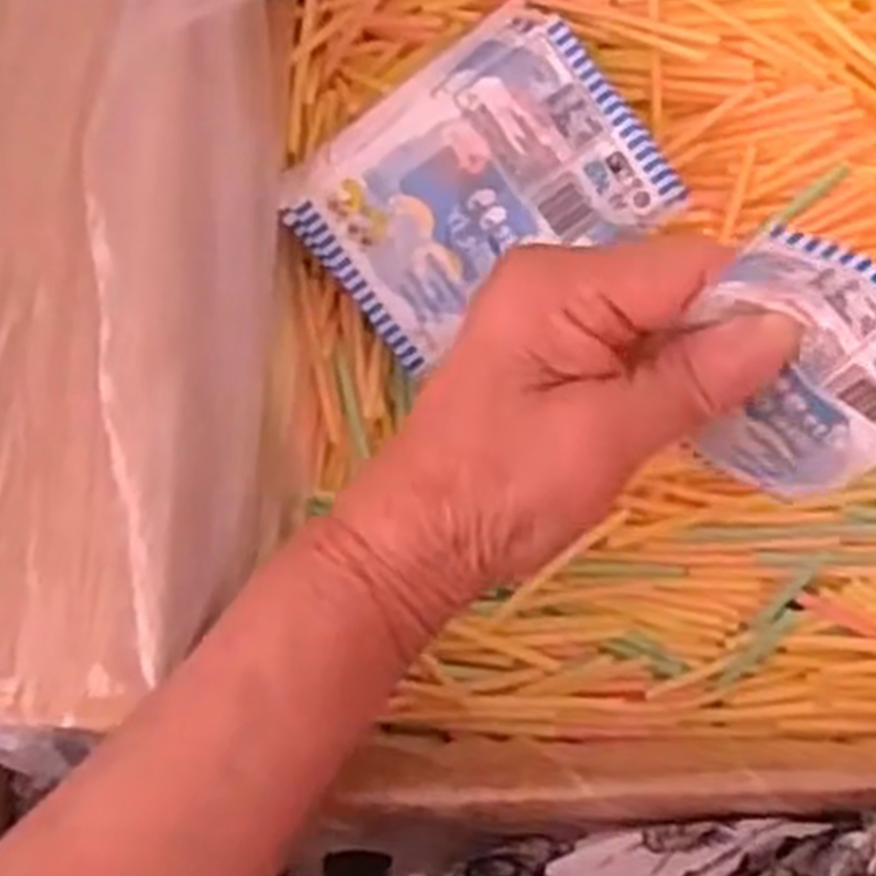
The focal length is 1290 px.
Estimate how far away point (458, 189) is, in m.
0.40
